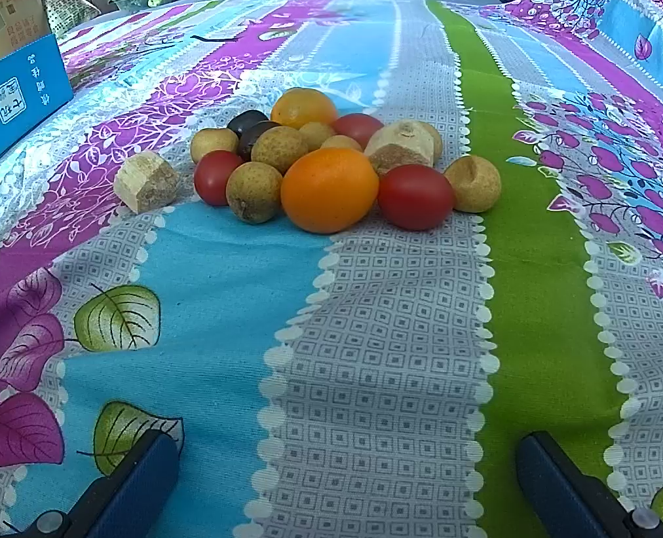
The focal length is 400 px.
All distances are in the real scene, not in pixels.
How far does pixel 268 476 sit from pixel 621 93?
1.496ft

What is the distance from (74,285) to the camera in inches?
5.59

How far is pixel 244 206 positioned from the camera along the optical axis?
16.1cm

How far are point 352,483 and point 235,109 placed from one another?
0.240 meters

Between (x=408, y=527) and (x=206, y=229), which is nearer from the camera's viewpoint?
(x=408, y=527)

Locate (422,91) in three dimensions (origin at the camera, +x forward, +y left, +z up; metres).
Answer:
(0.264, -0.063, 0.129)

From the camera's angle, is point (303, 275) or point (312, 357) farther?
point (303, 275)

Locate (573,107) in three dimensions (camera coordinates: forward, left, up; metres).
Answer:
(0.264, -0.191, 0.137)

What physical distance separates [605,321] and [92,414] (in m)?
0.172

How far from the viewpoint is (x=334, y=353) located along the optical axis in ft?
0.370

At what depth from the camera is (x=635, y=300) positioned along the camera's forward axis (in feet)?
0.390

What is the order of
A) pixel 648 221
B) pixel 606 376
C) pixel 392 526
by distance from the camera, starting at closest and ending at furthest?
pixel 392 526
pixel 606 376
pixel 648 221

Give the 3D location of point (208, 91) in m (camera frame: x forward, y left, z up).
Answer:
(0.281, 0.095, 0.140)

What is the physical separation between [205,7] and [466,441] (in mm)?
855

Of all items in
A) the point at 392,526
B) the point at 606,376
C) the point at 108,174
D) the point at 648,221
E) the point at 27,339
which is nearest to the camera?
the point at 392,526

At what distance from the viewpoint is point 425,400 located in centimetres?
9.9

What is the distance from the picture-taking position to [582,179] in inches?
7.28

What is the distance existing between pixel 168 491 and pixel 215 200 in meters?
0.125

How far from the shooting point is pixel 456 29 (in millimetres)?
433

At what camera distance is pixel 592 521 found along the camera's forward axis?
0.176ft

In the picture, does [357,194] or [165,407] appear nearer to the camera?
[165,407]

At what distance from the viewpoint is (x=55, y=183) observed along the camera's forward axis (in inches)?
7.96

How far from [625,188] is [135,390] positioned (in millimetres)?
252
